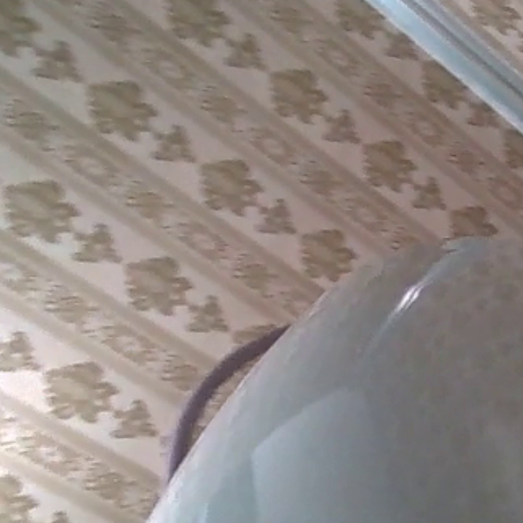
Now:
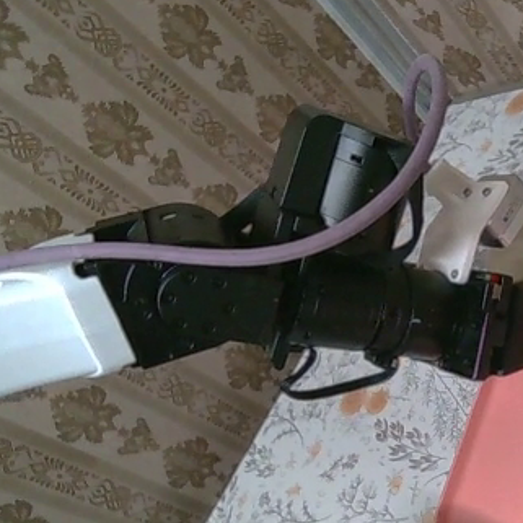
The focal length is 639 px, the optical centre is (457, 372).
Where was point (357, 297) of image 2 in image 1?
moved
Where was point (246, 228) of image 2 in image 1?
moved
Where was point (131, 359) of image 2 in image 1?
moved
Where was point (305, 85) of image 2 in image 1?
out of view
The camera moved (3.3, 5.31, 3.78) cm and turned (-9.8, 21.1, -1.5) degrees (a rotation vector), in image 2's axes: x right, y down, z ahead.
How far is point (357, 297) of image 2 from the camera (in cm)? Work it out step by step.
In image 1: it moved, so can't triangulate
Depth by eye: about 34.1 cm
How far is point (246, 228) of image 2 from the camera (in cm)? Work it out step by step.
In image 1: it moved, so can't triangulate
Depth by eye: about 33.9 cm
